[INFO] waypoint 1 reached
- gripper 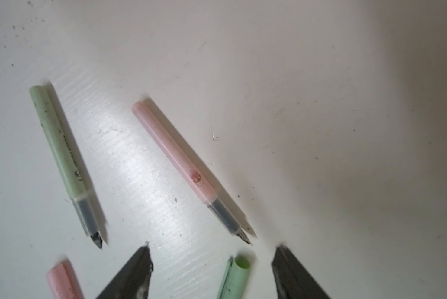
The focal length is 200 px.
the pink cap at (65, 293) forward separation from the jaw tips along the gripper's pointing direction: 4 cm
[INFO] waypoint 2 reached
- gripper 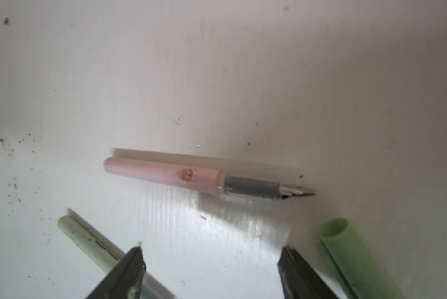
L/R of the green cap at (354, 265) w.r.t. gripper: Right
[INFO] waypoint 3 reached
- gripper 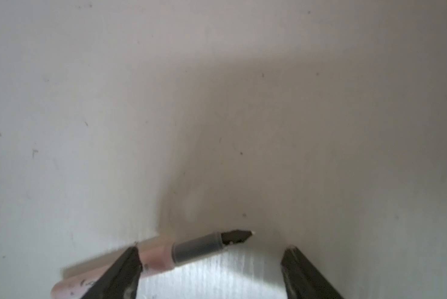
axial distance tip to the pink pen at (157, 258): 1 cm
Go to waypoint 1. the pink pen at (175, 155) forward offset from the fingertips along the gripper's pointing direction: 6 cm
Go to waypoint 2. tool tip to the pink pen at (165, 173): 5 cm
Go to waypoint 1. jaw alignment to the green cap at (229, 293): Right: 1 cm; down: 7 cm
